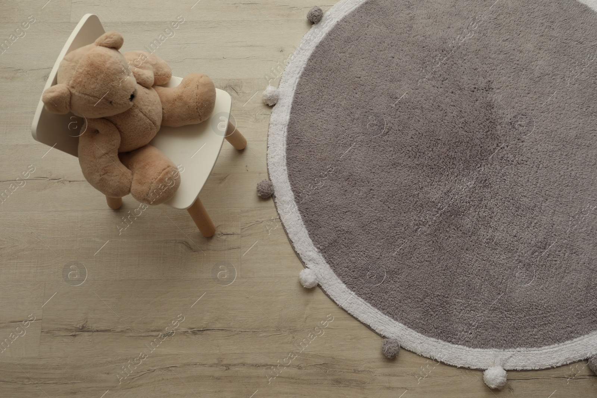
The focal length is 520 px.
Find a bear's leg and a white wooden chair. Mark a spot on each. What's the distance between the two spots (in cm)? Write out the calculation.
Bear's leg: pixel (187, 101), depth ≈ 106.6 cm
White wooden chair: pixel (167, 139), depth ≈ 111.5 cm
Gap in the image plane ≈ 9.1 cm
Depth gap = 111.5 - 106.6 = 4.9 cm
Straight-line distance = √(gap in the image plane² + depth gap²) = √(9.1² + 4.9²) = 10.3 cm
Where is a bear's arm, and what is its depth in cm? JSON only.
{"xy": [103, 159], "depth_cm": 100.9}
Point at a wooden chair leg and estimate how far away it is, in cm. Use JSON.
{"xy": [202, 218], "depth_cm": 120.2}
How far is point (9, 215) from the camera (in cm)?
129.6
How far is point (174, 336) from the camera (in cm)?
122.9
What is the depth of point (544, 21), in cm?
139.2
